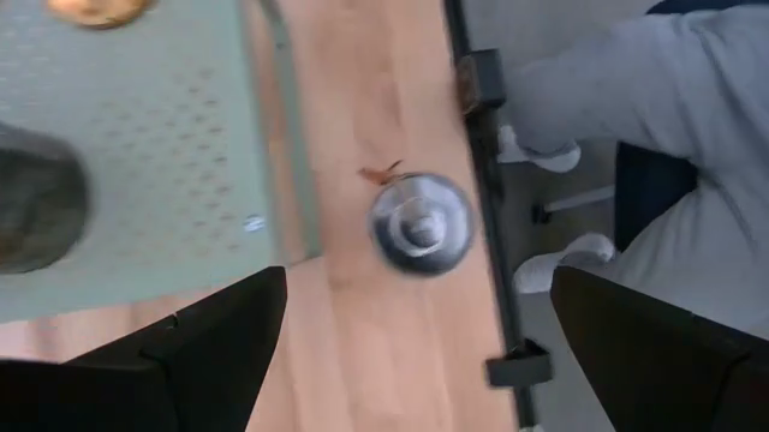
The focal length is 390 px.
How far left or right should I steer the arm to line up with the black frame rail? 11.0 centimetres right
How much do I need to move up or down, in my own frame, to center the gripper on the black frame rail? 19.6 centimetres down
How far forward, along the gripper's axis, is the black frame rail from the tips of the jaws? 18.9 centimetres
